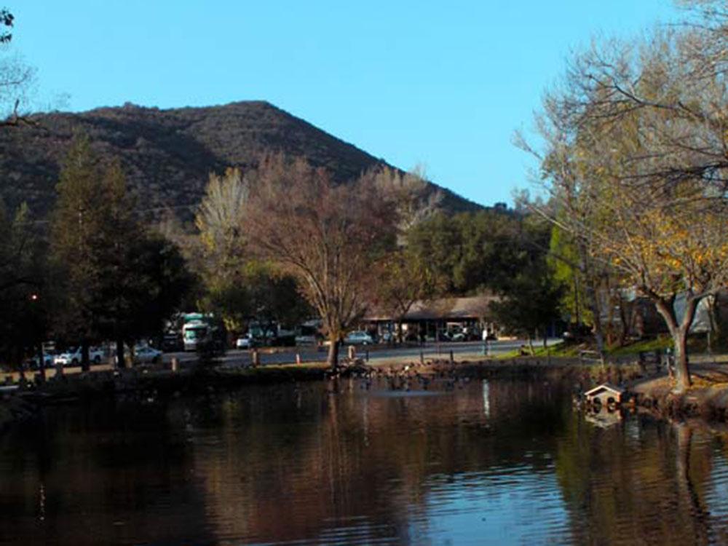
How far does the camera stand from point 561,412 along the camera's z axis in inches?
1373

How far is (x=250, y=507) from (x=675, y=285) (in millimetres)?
19695

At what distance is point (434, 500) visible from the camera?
19.1 m

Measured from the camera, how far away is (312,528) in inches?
665

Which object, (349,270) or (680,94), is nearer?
(680,94)

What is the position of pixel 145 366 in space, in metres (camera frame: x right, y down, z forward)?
(-12.44, 5.34, 59.09)

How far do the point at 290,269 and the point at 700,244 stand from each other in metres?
35.0

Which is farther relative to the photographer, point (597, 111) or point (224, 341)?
point (224, 341)

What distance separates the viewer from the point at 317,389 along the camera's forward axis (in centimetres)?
5050

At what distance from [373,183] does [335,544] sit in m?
52.2

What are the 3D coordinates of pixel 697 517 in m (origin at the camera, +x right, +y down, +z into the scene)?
(5.24, 3.86, 16.31)

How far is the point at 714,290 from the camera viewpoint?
30234 mm

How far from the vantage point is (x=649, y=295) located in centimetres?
3319

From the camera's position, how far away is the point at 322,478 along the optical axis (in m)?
22.5

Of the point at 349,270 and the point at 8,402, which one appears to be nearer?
the point at 8,402

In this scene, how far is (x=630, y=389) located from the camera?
36.7 metres

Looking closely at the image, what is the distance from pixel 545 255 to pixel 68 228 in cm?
3446

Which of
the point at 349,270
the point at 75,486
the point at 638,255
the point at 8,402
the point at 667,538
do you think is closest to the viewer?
the point at 667,538

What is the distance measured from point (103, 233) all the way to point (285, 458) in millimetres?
32489

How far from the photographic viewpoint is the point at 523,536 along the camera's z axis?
51.4 ft

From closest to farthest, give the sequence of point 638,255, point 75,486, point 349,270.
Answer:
point 75,486 < point 638,255 < point 349,270

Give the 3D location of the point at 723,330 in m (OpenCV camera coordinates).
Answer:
(18.25, 2.94, 52.62)

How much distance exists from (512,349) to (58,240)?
29306mm
